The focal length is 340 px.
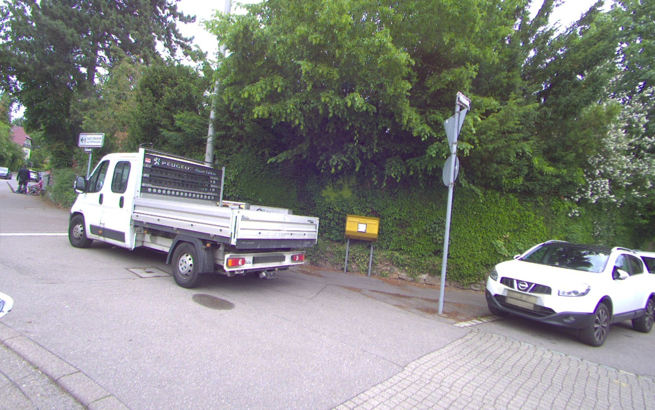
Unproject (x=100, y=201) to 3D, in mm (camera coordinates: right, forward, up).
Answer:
(-4797, 7067, 266)

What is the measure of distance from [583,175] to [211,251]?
9864mm

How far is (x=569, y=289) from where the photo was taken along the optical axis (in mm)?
5372

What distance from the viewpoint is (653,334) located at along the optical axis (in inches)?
267

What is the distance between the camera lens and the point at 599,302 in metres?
5.26

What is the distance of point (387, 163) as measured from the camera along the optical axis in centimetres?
859

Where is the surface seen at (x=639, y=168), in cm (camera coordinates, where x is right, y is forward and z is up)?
(945, 1024, 134)

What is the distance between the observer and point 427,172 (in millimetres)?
8300

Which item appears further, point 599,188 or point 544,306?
point 599,188

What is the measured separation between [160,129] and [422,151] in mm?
7688

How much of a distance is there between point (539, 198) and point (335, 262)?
585 cm

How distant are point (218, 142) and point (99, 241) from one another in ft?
13.0

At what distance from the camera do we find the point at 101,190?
702cm

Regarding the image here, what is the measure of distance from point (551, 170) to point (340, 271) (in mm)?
6027

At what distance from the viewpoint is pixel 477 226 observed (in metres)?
8.89

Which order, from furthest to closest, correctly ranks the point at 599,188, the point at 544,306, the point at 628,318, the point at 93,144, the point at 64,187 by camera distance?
the point at 64,187
the point at 93,144
the point at 599,188
the point at 628,318
the point at 544,306

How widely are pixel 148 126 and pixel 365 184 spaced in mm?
7349

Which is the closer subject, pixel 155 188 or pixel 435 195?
pixel 155 188

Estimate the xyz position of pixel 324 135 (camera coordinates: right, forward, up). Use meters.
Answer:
(-0.10, 8.20, 1.83)

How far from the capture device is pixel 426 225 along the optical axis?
8838mm

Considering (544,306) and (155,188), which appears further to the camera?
(155,188)

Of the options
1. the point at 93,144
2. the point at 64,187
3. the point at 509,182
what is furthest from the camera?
the point at 64,187

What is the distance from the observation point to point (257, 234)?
5100 mm
